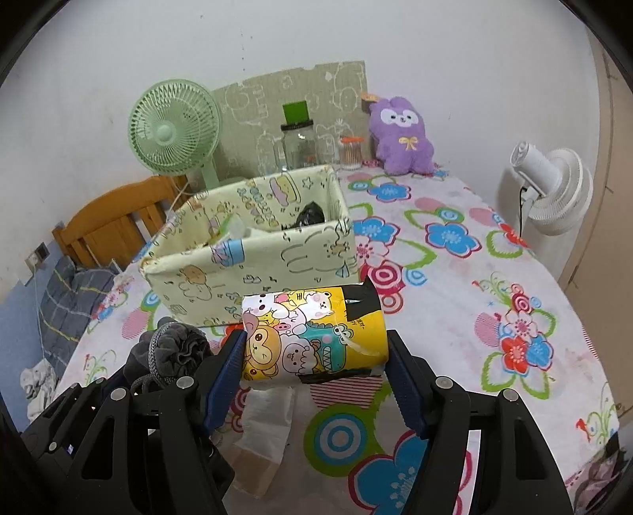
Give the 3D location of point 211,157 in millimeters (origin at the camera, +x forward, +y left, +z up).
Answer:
(493, 242, 267)

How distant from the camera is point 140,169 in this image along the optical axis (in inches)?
23.21

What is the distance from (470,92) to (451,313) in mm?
654

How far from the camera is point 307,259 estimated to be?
18.3 centimetres

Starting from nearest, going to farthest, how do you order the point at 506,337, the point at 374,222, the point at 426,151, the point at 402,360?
the point at 402,360, the point at 506,337, the point at 374,222, the point at 426,151

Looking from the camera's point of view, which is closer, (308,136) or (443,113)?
(308,136)

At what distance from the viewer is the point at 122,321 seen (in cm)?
27.1

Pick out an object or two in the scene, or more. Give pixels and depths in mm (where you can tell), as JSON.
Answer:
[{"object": "yellow cartoon tissue pack", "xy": [313, 337], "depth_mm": 106}, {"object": "white fan", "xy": [550, 186]}, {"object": "white tissue pack", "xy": [265, 432], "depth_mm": 140}, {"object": "purple plush", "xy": [400, 135], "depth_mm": 442}, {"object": "floral tablecloth", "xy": [455, 277], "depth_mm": 234}]

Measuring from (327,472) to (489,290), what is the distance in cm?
22.9

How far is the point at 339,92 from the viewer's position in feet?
1.593

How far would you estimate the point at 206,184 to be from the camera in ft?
1.737

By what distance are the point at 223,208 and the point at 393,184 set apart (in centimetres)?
32.1

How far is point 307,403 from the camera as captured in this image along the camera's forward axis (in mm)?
167

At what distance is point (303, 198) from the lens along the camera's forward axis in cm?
29.8

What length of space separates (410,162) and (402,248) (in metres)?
0.284

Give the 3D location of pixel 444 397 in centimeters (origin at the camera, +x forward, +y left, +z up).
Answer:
(6.4, -4.2, -4.1)

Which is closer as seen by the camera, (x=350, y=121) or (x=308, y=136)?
(x=308, y=136)

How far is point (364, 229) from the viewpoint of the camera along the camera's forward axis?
0.330 m
